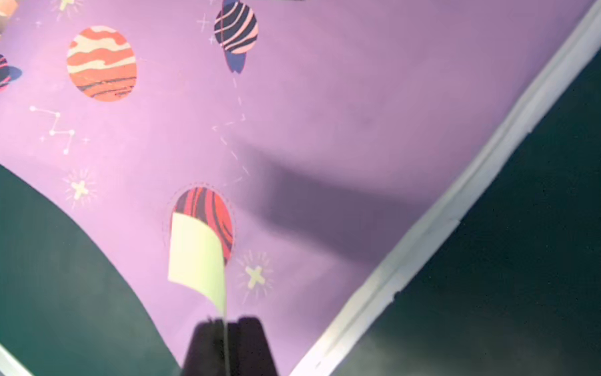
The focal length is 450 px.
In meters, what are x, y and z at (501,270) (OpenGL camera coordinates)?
(0.056, -0.020, -0.152)

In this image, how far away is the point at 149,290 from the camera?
0.171 m

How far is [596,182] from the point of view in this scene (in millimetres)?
145

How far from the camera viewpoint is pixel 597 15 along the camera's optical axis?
13.7 cm

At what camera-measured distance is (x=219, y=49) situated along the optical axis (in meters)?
0.150

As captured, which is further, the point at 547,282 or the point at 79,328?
the point at 79,328

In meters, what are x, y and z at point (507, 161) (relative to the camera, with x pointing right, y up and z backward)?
(0.059, 0.009, -0.147)

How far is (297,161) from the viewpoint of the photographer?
153 millimetres

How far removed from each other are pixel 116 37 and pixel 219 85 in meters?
0.045

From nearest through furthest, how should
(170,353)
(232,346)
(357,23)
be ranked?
(232,346) < (357,23) < (170,353)

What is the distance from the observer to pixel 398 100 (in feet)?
0.481

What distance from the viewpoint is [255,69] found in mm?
149

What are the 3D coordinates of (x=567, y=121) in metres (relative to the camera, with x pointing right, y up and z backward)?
(0.074, 0.019, -0.144)

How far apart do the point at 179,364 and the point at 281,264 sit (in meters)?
0.055

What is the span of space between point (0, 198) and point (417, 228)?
172 millimetres

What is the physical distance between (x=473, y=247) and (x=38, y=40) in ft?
0.553

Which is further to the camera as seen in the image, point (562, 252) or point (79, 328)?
point (79, 328)

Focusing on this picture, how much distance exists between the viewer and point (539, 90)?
142 mm

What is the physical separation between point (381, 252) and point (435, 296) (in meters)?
0.019

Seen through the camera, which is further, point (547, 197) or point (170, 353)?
point (170, 353)

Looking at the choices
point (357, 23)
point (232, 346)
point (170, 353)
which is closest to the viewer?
point (232, 346)

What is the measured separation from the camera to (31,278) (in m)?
0.185

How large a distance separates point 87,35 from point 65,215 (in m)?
0.070
